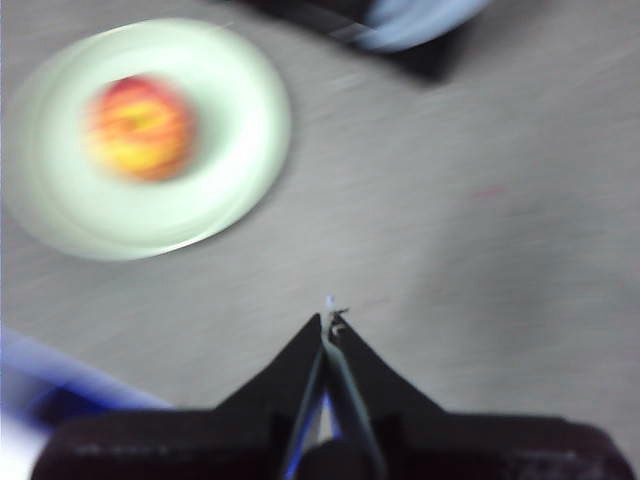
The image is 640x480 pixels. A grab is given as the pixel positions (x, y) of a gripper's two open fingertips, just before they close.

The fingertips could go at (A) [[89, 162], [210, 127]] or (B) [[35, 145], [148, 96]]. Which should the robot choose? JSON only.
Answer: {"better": "A", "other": "finger_hits_object"}

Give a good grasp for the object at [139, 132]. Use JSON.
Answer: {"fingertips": [[93, 167], [202, 113]]}

